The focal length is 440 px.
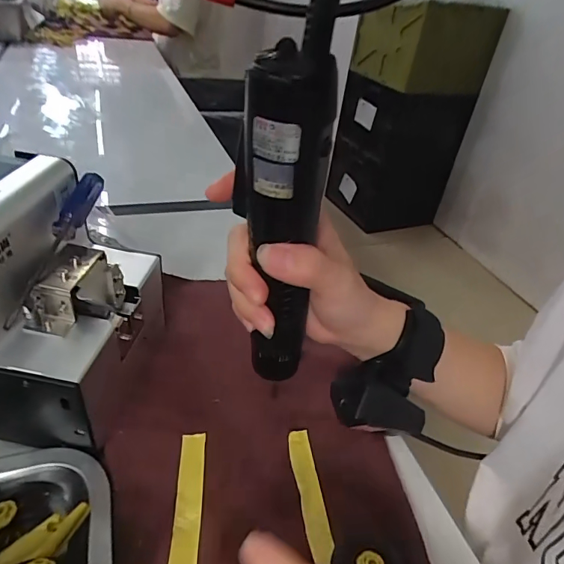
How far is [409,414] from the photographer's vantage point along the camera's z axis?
308mm

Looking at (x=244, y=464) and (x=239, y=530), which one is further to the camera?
(x=244, y=464)

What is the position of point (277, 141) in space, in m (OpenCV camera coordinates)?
(-0.002, -0.059, 0.182)

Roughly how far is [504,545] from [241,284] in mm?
257

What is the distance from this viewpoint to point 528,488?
29.0 centimetres

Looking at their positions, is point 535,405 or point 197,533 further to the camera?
point 535,405

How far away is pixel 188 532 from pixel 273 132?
22.5 cm

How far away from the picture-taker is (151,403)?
1.019 feet

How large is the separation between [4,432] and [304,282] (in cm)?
21.5

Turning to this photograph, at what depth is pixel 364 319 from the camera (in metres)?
0.265

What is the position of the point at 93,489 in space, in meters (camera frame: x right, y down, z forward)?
(-0.109, 0.120, 0.253)

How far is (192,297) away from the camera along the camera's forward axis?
411mm

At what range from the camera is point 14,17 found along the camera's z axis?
3.348ft

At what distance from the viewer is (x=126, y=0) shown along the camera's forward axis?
4.195ft

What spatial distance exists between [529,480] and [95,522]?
0.893ft

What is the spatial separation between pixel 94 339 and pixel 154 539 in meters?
0.118

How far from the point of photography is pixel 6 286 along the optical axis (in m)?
0.256

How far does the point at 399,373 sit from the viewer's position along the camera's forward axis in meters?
0.301

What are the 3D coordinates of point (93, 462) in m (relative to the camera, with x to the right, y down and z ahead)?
(-0.115, 0.110, 0.265)

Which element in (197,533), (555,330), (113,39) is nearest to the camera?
(197,533)

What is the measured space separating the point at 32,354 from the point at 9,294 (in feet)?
0.135

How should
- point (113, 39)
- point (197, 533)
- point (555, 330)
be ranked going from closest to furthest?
point (197, 533) < point (555, 330) < point (113, 39)
